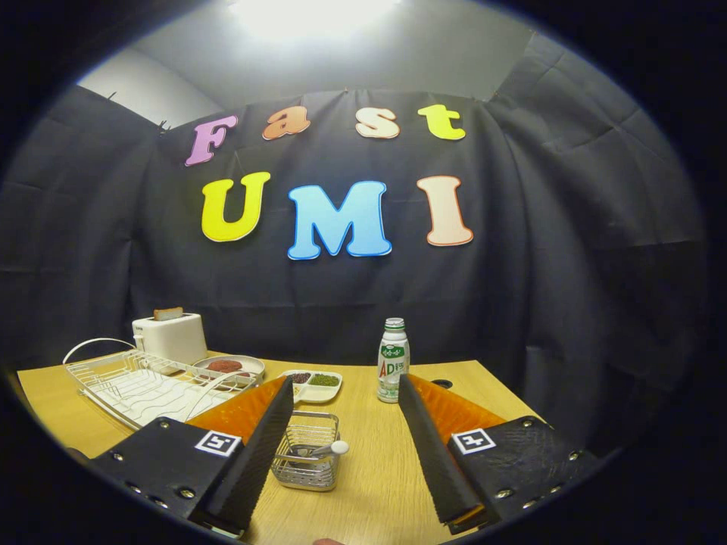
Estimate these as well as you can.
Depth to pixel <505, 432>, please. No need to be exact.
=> 61 millimetres
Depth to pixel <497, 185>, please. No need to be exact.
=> 778 millimetres
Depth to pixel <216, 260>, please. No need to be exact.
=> 780 millimetres
